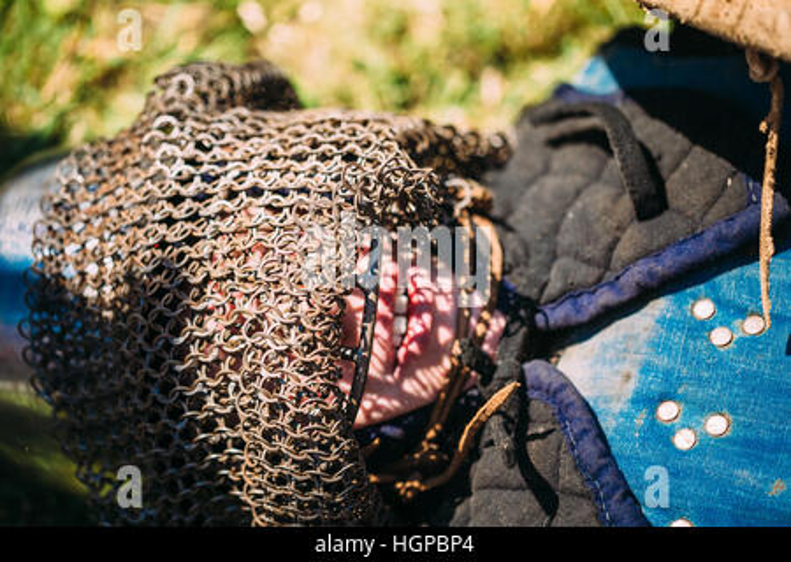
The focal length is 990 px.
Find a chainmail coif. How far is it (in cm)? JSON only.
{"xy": [220, 295], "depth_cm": 54.5}
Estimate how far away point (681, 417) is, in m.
0.55
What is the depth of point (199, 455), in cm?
56.8
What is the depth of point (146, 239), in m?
0.56
